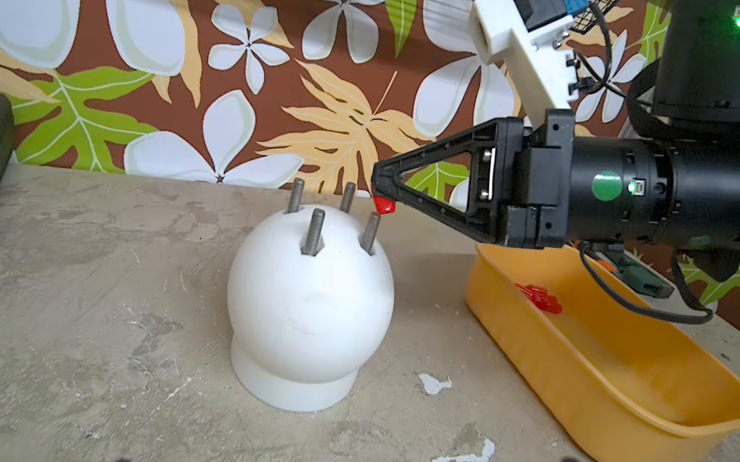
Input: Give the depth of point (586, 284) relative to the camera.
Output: About 20.5 inches
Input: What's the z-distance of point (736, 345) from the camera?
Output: About 24.1 inches
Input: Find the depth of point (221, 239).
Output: About 17.9 inches
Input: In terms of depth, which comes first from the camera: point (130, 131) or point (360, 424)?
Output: Point (360, 424)
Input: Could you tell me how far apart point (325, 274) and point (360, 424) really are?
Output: About 4.5 inches
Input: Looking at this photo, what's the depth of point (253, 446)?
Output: About 10.9 inches
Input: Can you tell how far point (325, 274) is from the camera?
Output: About 10.6 inches
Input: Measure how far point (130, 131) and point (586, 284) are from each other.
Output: About 22.0 inches
